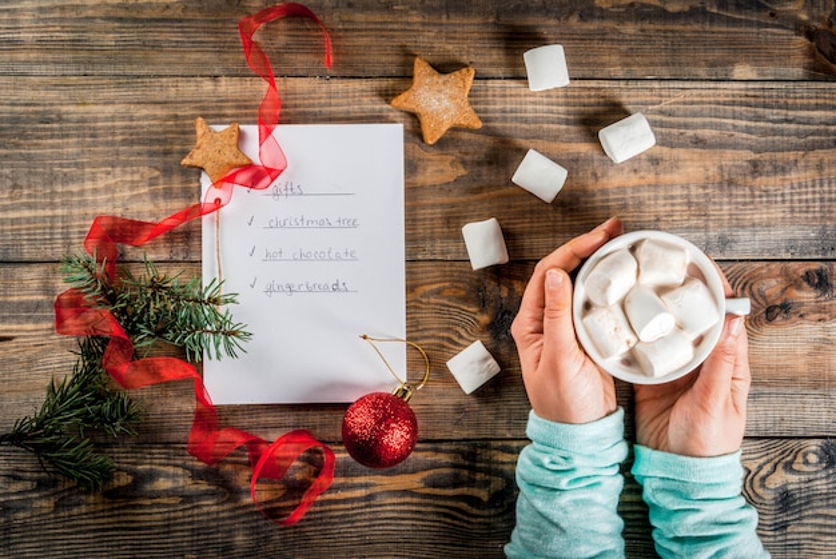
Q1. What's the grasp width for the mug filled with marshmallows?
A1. 0.113 m

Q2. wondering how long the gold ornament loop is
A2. 0.056 m

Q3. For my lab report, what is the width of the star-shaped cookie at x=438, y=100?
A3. 0.059 m

